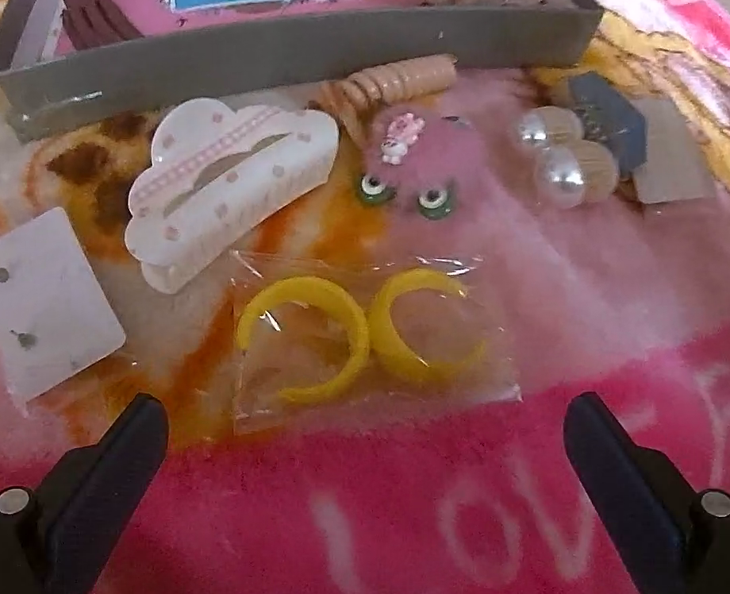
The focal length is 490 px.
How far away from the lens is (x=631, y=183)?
0.195m

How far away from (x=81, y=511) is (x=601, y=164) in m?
0.189

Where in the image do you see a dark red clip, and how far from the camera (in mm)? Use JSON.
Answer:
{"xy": [94, 12], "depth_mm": 194}

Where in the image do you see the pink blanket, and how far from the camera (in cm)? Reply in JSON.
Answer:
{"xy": [444, 515], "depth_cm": 13.0}

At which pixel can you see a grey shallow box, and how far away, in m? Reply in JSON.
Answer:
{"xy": [285, 67], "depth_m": 0.188}

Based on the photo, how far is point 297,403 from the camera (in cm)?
13.6

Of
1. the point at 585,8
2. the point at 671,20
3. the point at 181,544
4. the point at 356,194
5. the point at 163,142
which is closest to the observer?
the point at 181,544

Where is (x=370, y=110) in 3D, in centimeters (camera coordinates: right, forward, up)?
(0.2, 18.2, 7.3)

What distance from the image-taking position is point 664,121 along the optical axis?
0.669 feet

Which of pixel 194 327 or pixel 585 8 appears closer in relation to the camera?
pixel 194 327

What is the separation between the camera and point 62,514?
0.063m

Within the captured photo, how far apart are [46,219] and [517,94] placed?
0.704 ft

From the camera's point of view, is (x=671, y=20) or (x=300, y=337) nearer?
(x=300, y=337)

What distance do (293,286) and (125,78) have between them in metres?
0.114

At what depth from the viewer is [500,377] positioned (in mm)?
146

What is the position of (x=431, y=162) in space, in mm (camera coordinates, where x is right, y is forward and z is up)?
(22, 156, 44)

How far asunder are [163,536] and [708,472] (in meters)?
0.188

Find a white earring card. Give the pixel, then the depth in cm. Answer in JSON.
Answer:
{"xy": [48, 313], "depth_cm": 12.6}

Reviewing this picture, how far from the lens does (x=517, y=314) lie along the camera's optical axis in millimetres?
157

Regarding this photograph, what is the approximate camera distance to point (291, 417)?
0.441 ft

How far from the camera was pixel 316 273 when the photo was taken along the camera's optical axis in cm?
15.7

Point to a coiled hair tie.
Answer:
[395, 81]
